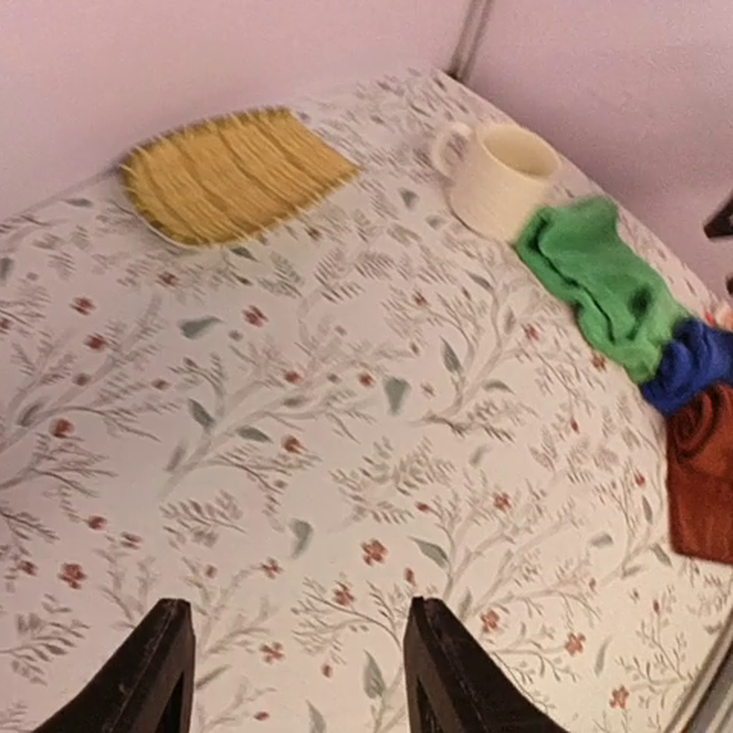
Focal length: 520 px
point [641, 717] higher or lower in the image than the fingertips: lower
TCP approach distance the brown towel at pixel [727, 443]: 21.1 cm
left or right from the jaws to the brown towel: right
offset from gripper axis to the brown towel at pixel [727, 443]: right by 36.5 cm / down by 12.2 cm
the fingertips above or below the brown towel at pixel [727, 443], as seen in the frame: below
